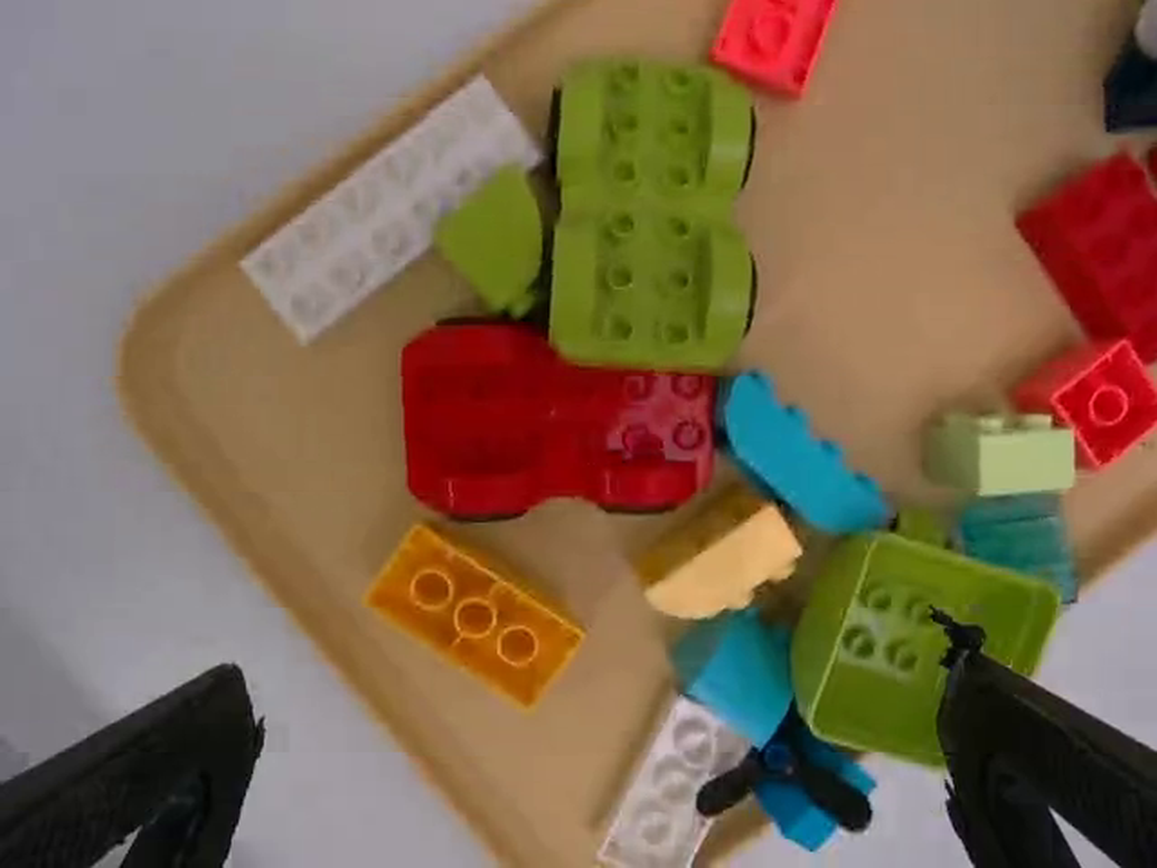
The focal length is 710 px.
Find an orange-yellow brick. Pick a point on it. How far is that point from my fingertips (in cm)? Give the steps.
Where the fingertips would meet: at (597, 697), depth ≈ 9.5 cm
Orange-yellow brick: at (474, 613), depth ≈ 22.3 cm
Ahead = object depth - fingertip depth = 22.3 - 9.5 = 12.8 cm
Right of the fingertips ≈ -3.8 cm
Down from the fingertips ≈ 2.0 cm
Total distance = sqrt(ahead^2 + right^2 + down^2) = sqrt(12.8^2 + (-3.8)^2 + 2.0^2) = 13.5 cm
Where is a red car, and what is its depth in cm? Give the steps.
Location: (478, 418)
Opposite edges: (404, 420), (714, 420)
Span in the image = 714 - 404 = 310 px
Actual span ≈ 9.5 cm
Depth = focal length * actual span / span in the image = 710 * 9.5 / 310 = 21.8 cm
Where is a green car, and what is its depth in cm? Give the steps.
Location: (651, 208)
Opposite edges: (649, 367), (659, 62)
Span in the image = sqrt((659 - 649)^2 + (367 - 62)^2) = 305 px
Actual span ≈ 9.3 cm
Depth = focal length * actual span / span in the image = 710 * 9.3 / 305 = 21.6 cm
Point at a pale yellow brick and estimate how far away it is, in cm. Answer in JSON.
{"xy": [718, 554], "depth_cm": 21.5}
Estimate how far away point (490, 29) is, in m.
0.229
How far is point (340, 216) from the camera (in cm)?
21.9
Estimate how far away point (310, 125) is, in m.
0.229
